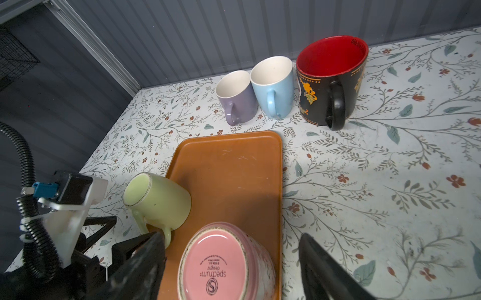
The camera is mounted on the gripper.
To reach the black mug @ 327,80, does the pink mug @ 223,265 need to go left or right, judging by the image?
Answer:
right
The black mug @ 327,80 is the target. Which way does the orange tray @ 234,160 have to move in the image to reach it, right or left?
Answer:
right
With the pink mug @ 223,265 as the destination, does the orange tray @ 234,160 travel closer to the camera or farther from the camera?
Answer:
closer
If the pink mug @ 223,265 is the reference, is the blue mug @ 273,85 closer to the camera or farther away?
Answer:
farther
